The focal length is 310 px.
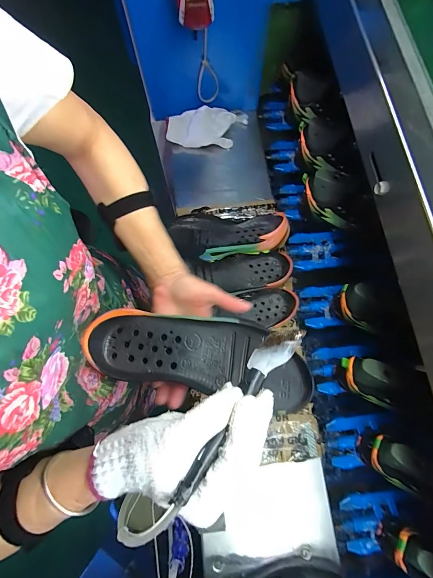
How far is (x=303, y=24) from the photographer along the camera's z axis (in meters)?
0.652

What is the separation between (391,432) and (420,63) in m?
0.603

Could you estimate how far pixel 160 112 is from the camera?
0.827m

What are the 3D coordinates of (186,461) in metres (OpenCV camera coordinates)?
(-0.022, 0.130, 0.233)

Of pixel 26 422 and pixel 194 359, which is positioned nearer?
pixel 26 422

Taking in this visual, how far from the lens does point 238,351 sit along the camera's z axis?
379 millimetres

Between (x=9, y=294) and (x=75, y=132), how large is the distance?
0.232 meters

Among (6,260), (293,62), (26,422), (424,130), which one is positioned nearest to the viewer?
(6,260)

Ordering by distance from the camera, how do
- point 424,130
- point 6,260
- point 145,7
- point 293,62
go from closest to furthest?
point 6,260 → point 424,130 → point 145,7 → point 293,62

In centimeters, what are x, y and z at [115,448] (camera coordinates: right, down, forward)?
(-8.5, 13.5, 26.2)

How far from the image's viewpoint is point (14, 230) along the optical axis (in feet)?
0.666

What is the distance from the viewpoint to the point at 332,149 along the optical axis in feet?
2.355

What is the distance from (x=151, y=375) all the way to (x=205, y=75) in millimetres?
729

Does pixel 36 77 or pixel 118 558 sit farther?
pixel 118 558

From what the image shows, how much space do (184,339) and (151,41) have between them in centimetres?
73.8

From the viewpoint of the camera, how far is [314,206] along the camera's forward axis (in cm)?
71.4

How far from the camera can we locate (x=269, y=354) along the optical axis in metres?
0.275

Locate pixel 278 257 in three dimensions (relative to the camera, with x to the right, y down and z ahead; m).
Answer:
(0.135, -0.067, 0.667)

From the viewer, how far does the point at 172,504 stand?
0.224m

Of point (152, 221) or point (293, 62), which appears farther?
point (293, 62)

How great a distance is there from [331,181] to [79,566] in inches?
47.98

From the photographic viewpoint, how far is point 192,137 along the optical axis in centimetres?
79.1

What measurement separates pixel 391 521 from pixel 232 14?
1.045 metres
